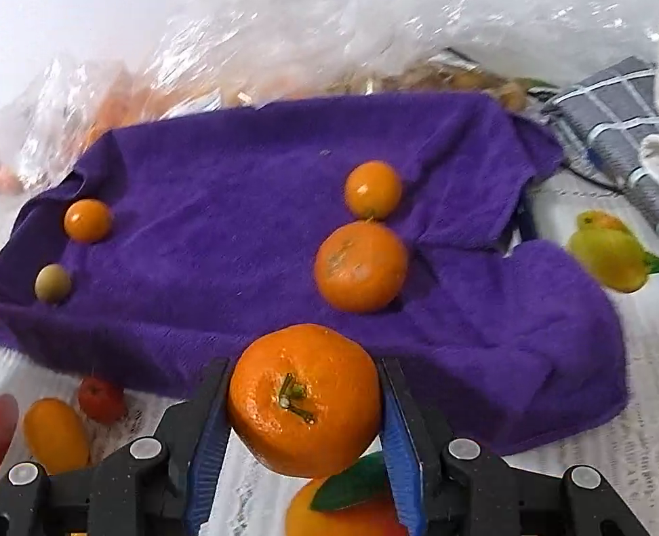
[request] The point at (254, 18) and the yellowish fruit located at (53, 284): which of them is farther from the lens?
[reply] point at (254, 18)
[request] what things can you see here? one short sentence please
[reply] there's a gripper holding a mandarin, more orange fruits and a small tan ball on a purple cloth, with other fruit-like items, clear plastic and a grey checked cloth around it.
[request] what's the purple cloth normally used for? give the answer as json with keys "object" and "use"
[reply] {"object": "purple cloth", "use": "drying or wiping things"}
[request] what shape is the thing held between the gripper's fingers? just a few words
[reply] round, slightly flattened
